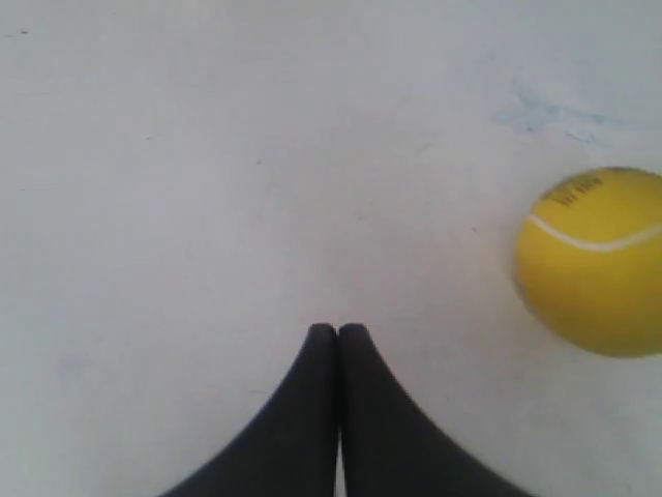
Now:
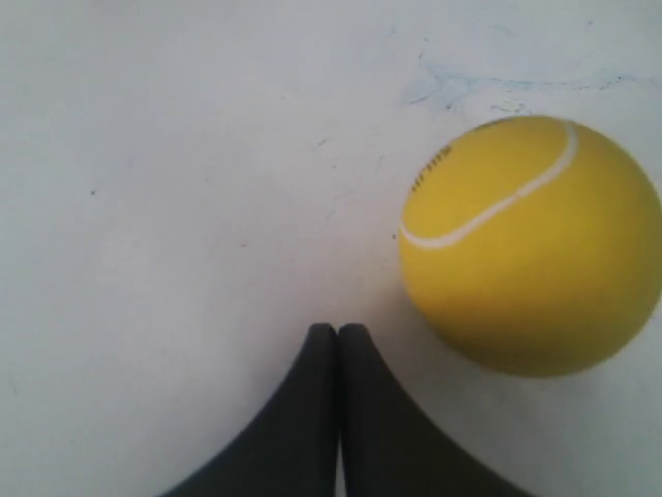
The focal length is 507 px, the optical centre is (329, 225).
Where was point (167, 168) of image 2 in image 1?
[308, 152]
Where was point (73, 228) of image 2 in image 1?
[243, 189]
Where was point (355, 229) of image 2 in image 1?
[442, 220]
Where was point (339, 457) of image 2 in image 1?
on the gripper
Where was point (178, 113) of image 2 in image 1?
[319, 110]
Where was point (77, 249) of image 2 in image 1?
[245, 204]
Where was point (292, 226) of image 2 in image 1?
[395, 210]
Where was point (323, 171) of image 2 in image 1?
[423, 171]
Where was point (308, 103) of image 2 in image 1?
[418, 113]
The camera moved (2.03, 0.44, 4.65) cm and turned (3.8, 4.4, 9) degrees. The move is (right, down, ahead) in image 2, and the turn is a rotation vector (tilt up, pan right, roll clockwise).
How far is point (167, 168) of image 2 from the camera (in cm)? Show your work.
Match in image 1: (308, 152)
Lens distortion: small
Without the rotation = (308, 152) rotated by (-3.8, -4.4, -9) degrees = (261, 193)
Parallax in x = 261 - 167 = 94 px
Pixels from centre = 261 - 329 = -68 px
Depth = (focal length × move right - pixels from centre × move ahead) / parallax = (507 × 2.03 - (-68) × 4.65) / 94 = (1029.21 - (-316.2)) / 94 = 1345.41 / 94 = 14.3 cm
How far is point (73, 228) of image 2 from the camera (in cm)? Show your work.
Match in image 1: (243, 189)
Lens distortion: small
Without the rotation = (243, 189) rotated by (-3.8, -4.4, -9) degrees = (201, 239)
Parallax in x = 201 - 73 = 128 px
Pixels from centre = 201 - 329 = -128 px
Depth = (focal length × move right - pixels from centre × move ahead) / parallax = (507 × 2.03 - (-128) × 4.65) / 128 = (1029.21 - (-595.2)) / 128 = 1624.41 / 128 = 12.7 cm
